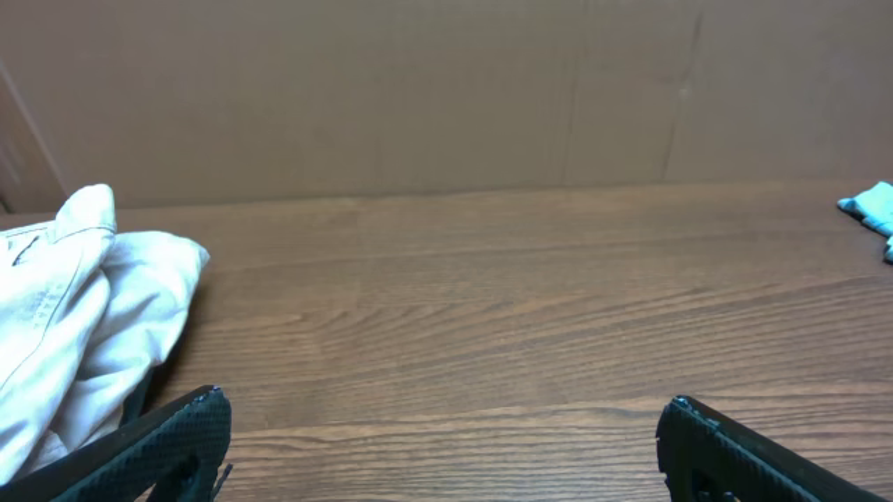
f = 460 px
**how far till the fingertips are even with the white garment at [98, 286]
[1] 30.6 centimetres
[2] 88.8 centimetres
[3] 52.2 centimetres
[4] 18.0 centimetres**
[4]

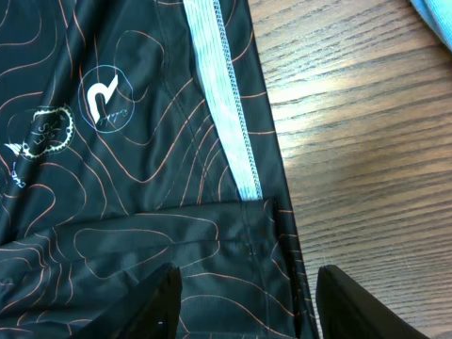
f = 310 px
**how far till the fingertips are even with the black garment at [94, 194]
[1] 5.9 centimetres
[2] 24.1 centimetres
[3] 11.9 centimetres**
[3]

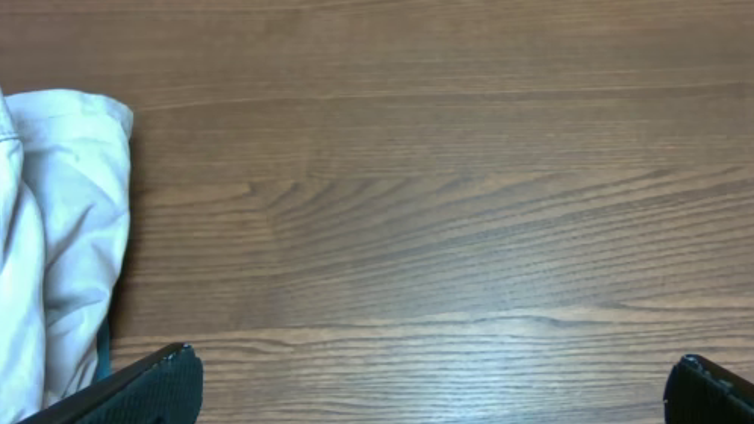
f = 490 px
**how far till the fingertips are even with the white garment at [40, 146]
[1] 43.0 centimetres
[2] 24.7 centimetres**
[2]

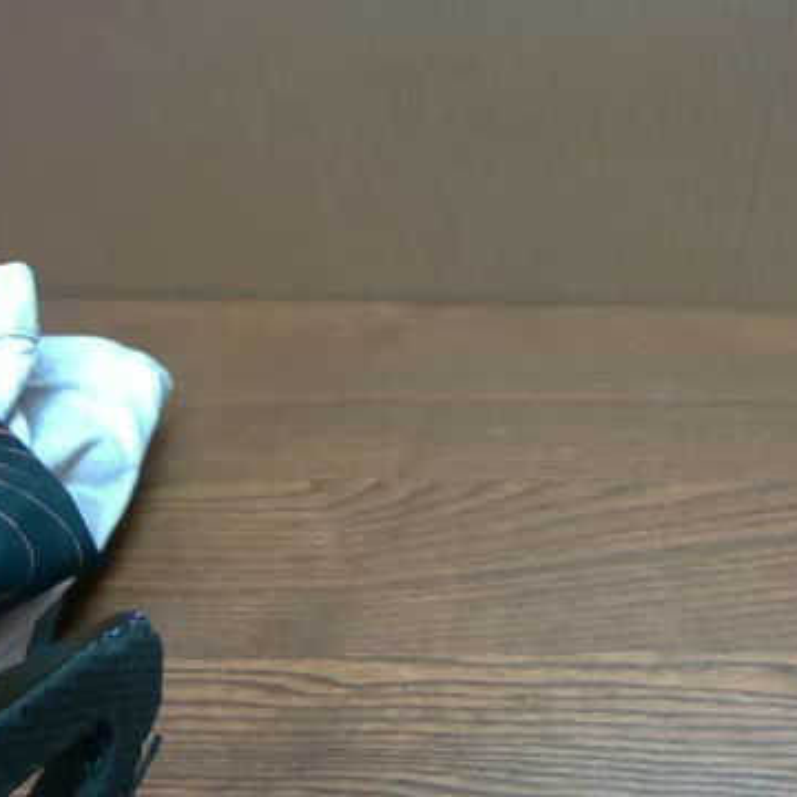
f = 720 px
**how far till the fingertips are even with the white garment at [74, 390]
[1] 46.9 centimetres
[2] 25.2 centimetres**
[2]

